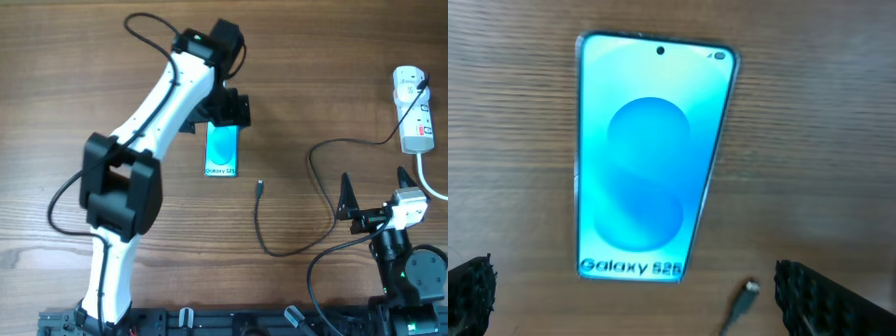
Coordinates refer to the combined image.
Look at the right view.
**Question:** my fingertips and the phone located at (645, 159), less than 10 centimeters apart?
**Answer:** yes

